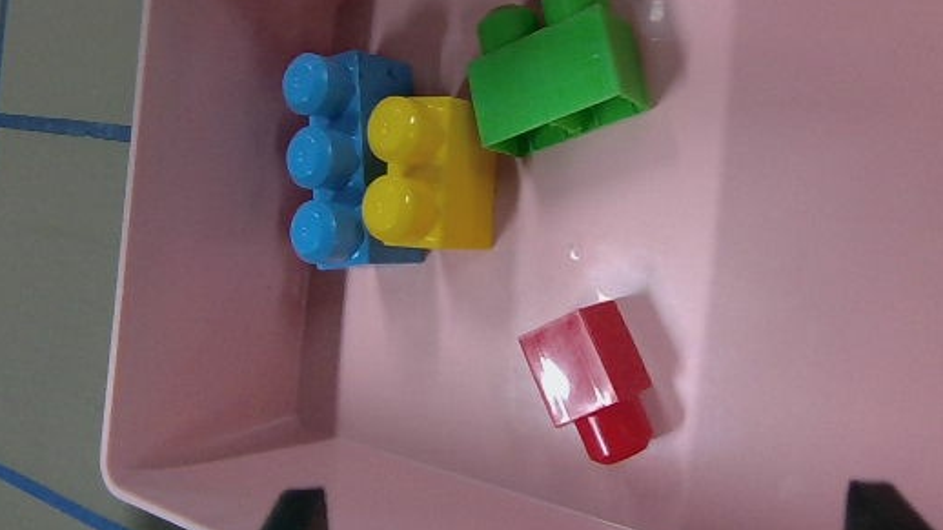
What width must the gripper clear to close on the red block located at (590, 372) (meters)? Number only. 0.04
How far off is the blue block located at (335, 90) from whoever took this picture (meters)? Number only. 0.36
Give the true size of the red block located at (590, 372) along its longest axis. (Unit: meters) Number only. 0.06
